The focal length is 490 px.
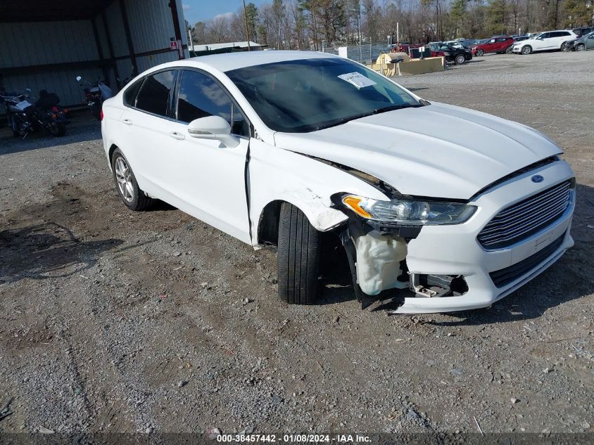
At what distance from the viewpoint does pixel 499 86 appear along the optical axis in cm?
1576

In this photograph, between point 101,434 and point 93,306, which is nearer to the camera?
point 101,434

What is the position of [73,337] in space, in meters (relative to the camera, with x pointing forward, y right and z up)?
(3.38, -1.53, -0.79)

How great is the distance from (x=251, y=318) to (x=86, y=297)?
146 cm

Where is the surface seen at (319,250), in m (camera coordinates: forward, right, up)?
(3.22, 0.14, -0.18)

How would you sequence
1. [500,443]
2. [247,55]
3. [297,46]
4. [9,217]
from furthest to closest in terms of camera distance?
[297,46] > [9,217] > [247,55] > [500,443]

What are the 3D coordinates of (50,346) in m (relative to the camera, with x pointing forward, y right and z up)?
(3.30, -1.64, -0.83)

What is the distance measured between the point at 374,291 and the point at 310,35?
75484 millimetres

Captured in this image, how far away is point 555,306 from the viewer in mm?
3210

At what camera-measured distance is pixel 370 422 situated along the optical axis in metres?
2.43

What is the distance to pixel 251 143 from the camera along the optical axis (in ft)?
11.7

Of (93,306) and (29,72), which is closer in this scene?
(93,306)

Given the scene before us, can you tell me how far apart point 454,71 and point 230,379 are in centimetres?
2674

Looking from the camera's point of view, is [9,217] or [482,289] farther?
[9,217]

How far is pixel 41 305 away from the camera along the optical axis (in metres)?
3.86

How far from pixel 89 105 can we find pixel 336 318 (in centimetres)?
1539

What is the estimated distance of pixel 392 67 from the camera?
1092 inches

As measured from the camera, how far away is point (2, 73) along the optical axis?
1935 cm

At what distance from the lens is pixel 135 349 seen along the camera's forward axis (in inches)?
126

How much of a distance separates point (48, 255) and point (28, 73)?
61.0 feet

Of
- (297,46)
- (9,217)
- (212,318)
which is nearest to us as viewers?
(212,318)

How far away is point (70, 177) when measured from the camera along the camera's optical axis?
8057 mm

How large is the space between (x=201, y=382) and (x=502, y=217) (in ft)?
6.36
